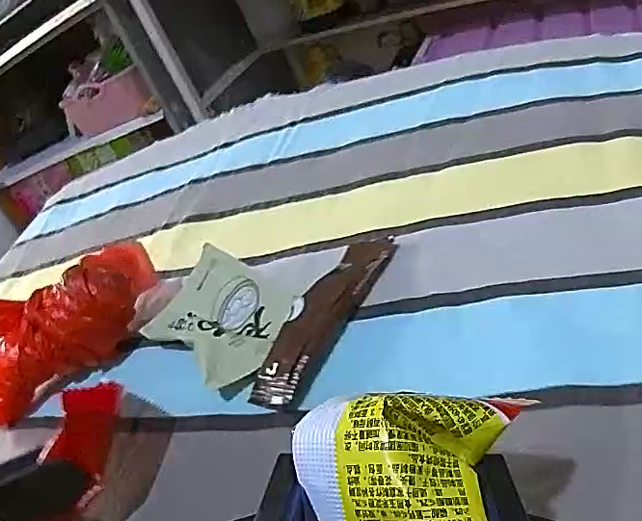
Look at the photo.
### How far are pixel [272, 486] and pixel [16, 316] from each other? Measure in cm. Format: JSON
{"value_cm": 23.7}

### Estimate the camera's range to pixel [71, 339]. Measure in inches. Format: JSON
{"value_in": 10.7}

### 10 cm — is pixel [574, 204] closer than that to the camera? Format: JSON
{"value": false}

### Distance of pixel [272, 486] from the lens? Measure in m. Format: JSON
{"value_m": 0.103}

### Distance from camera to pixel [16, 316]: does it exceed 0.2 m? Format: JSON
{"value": true}

